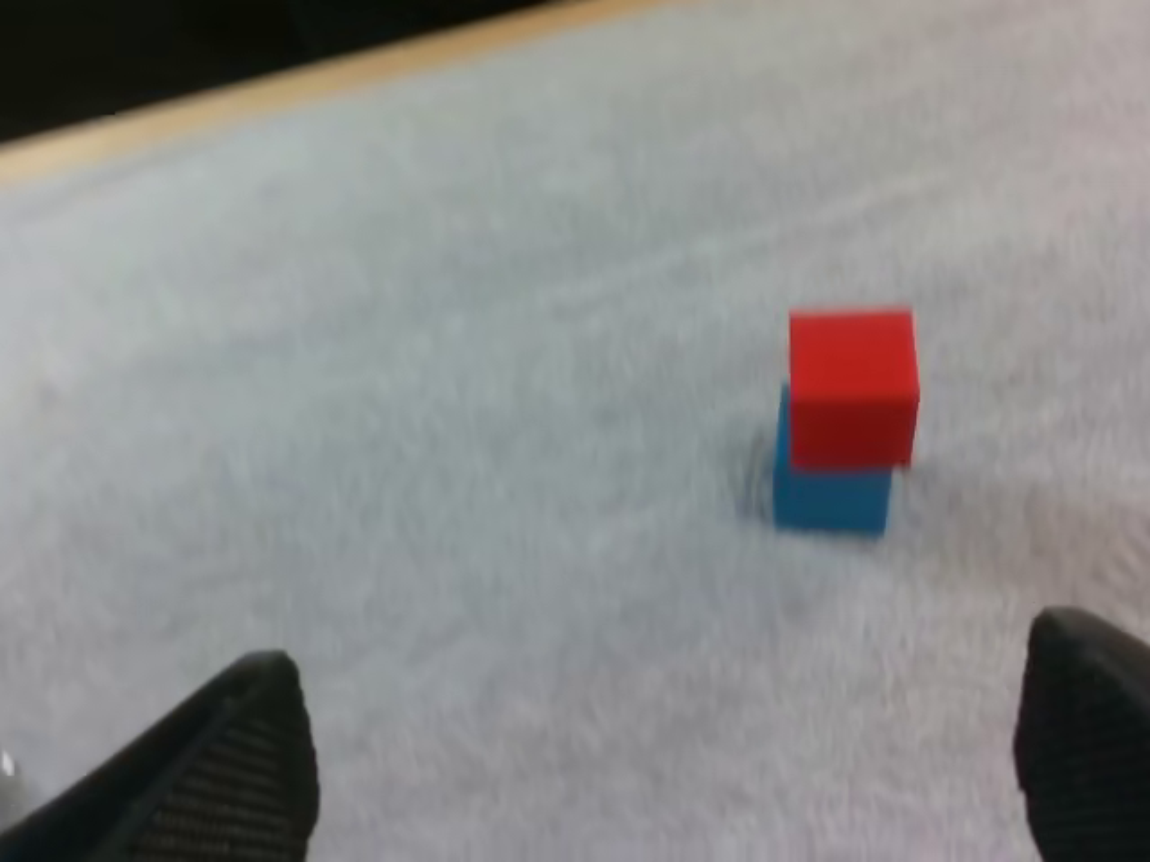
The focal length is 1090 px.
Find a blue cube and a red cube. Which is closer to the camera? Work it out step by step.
Blue cube: pixel (813, 501), depth: about 37.3 cm
Red cube: pixel (852, 358), depth: about 32.4 cm
Depths: 32.4 < 37.3
Answer: red cube
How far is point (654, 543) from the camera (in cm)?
39.5
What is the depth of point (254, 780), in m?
0.087
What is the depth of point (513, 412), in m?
0.450
